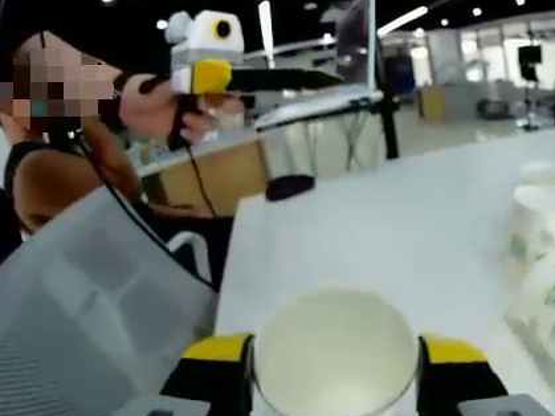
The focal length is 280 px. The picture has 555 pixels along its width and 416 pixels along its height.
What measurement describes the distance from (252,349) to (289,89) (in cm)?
28.1

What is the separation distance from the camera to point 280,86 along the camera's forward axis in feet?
0.988

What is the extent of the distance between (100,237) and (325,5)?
5308 millimetres

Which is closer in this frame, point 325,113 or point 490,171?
point 490,171

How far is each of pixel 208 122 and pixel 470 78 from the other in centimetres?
561.3

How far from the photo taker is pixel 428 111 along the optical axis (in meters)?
4.425

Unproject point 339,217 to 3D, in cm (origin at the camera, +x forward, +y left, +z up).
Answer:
(39.2, -8.8, -1.4)

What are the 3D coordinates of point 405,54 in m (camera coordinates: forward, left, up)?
(4.581, -2.410, 3.111)

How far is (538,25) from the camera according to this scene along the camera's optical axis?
2.499 m

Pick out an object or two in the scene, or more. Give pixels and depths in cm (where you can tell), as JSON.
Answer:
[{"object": "grey mesh chair", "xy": [66, 327]}, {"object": "stand", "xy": [390, 130], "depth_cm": 68.2}, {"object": "upright paper cup", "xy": [337, 368], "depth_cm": 8.5}]

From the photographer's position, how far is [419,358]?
0.276 feet

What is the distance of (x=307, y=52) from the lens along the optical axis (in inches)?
208.74

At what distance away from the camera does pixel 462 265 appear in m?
0.223

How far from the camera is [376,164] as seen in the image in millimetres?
577

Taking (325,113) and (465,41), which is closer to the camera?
(325,113)

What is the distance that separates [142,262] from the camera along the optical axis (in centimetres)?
25.7

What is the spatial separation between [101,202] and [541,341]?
14.85 inches

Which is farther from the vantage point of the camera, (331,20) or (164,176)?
(331,20)
